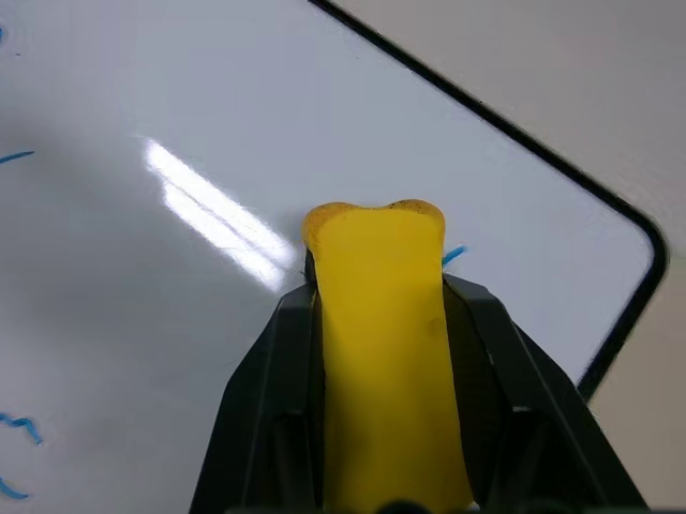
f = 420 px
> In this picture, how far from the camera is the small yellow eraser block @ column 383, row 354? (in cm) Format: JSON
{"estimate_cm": 8.7}
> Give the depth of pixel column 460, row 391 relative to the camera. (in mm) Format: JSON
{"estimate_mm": 82}
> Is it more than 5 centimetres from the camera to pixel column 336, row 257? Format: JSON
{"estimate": true}
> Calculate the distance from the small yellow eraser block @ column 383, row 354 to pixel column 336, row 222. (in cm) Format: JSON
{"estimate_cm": 3.3}
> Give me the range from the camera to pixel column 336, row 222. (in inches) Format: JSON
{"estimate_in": 4.0}
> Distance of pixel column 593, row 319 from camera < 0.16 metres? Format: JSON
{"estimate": true}
